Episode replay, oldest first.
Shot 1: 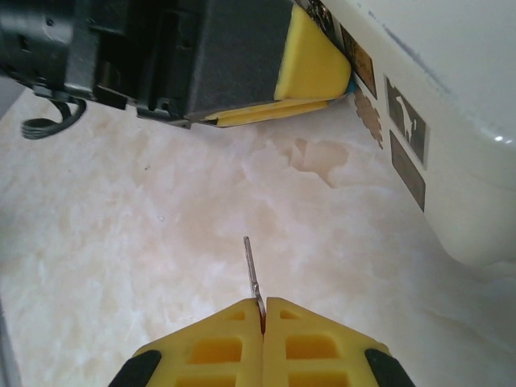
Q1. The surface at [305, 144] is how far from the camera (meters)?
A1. Roughly 0.208m.

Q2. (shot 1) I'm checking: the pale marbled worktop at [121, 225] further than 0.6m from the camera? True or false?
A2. False.

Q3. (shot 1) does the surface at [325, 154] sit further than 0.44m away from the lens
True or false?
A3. False.

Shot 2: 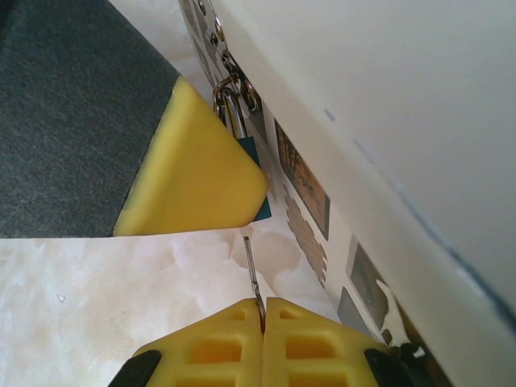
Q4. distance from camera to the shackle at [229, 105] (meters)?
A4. Depth: 0.103m.

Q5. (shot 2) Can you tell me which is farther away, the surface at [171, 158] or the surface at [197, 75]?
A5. the surface at [197, 75]

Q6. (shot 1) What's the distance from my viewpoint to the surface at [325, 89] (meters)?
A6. That's 0.134m.

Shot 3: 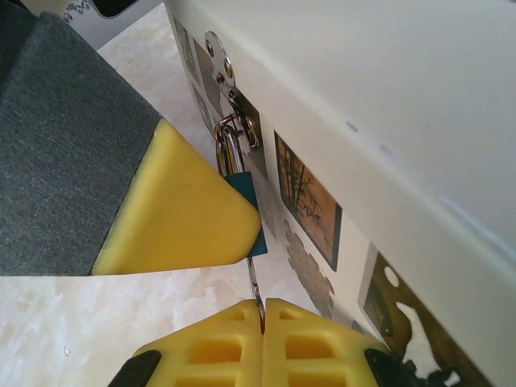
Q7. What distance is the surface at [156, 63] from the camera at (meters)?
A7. Roughly 0.388m from the viewpoint.

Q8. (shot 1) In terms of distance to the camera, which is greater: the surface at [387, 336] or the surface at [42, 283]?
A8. The surface at [42, 283] is the farther one.

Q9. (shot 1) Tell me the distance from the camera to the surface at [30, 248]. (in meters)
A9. 0.316m or so.

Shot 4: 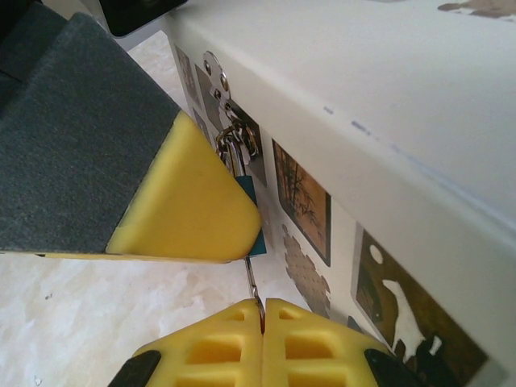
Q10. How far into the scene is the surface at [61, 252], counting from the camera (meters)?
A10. I'd say 0.062m.

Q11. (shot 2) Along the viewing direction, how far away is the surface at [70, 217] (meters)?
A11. It's 0.062m away.

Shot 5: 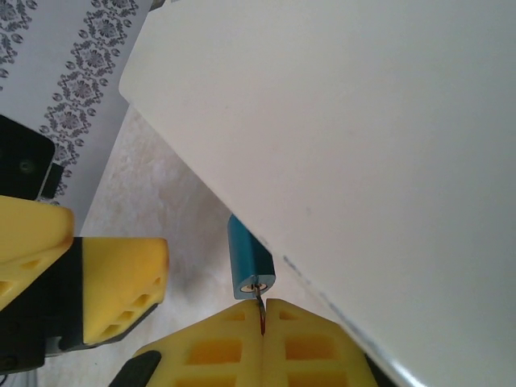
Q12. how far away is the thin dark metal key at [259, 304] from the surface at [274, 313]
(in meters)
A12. Roughly 0.006m.

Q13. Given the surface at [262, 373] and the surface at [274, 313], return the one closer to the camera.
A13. Going with the surface at [262, 373].

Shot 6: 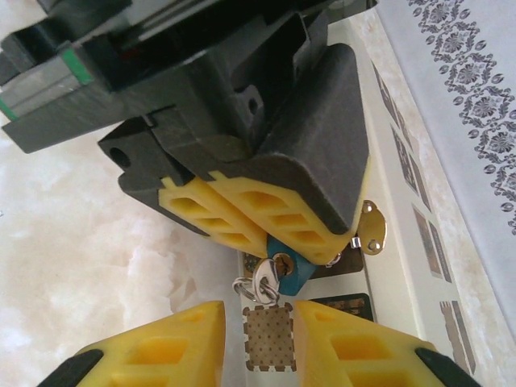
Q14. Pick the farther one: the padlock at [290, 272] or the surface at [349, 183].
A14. the padlock at [290, 272]

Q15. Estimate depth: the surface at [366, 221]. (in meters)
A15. That's 0.126m.

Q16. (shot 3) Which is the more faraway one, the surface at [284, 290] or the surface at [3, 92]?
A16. I think the surface at [284, 290].

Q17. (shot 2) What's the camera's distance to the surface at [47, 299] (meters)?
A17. It's 0.192m away.

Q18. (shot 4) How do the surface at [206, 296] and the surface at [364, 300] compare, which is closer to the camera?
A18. The surface at [364, 300], by the look of it.

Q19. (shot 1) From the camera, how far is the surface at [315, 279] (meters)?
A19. The surface at [315, 279] sits about 0.172m away.

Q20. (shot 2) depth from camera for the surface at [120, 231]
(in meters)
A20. I'd say 0.064m.

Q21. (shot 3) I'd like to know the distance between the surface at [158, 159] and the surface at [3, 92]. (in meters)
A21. About 0.032m.

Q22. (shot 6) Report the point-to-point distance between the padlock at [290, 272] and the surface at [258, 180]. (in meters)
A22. Around 0.050m, point to point.

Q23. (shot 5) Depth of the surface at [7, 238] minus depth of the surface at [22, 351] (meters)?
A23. -0.047m, approximately.

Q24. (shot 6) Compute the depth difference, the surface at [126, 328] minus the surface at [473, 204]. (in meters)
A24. About -0.294m.

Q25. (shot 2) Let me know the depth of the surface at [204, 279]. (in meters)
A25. 0.169m, roughly.

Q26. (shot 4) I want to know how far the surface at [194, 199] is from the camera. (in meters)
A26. Maybe 0.075m.

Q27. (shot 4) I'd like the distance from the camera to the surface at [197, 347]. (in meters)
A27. 0.070m, roughly.

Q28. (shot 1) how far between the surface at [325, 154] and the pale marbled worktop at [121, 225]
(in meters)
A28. About 0.177m, straight-line.

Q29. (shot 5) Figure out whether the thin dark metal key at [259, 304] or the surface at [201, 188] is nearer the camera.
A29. It looks like the thin dark metal key at [259, 304] is nearer.

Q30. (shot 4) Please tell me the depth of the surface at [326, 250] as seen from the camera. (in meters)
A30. It's 0.080m away.

